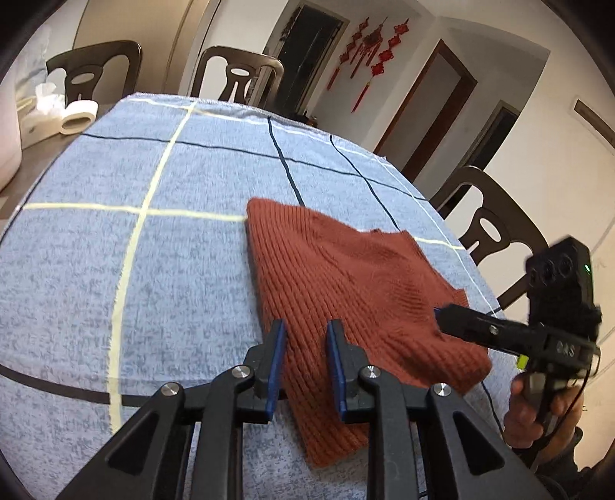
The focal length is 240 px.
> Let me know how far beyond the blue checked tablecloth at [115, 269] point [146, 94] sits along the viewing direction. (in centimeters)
17.2 cm
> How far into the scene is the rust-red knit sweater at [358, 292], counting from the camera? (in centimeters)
16.3 cm
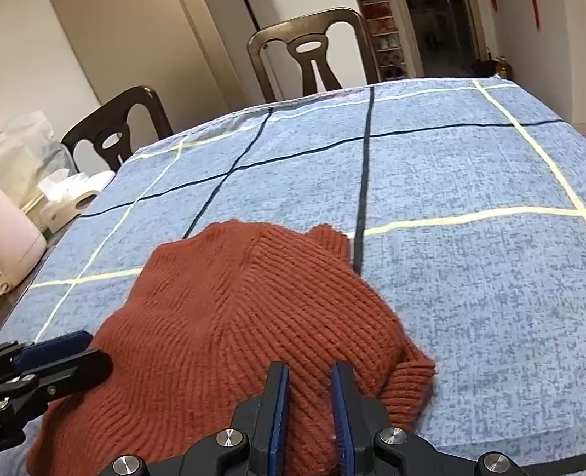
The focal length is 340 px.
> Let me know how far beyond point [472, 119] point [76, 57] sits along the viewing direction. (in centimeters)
74.6 cm
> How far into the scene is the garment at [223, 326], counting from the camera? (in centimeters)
15.2 cm
